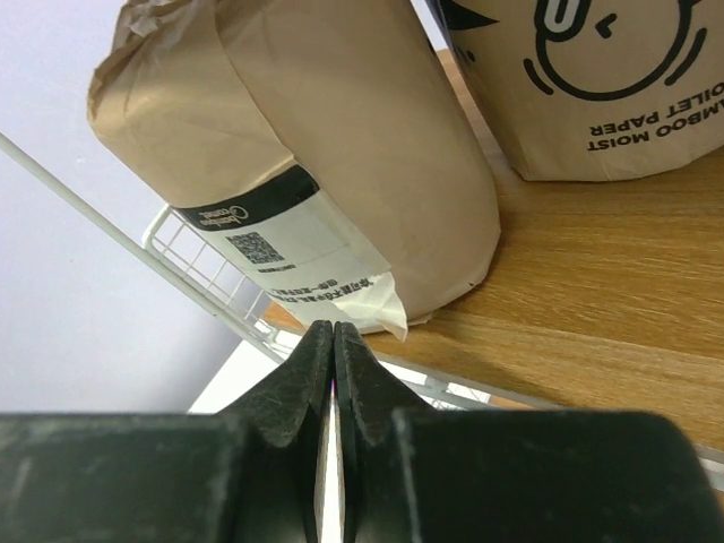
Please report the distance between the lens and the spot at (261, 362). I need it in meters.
Its depth is about 0.61 m.

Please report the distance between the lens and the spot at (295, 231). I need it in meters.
Its depth is about 0.14 m.

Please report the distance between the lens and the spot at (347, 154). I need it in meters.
Its depth is about 0.13 m.

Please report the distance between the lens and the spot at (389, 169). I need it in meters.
Its depth is about 0.14 m.

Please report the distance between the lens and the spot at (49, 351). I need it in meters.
Its depth is about 0.55 m.

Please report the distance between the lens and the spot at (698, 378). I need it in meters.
Its depth is about 0.12 m.

